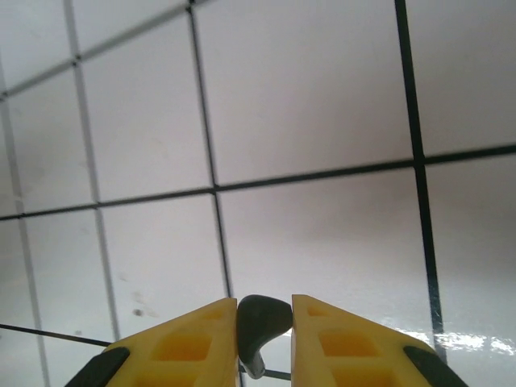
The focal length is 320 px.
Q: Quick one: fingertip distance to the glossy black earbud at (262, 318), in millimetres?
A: Estimated at 4 mm.
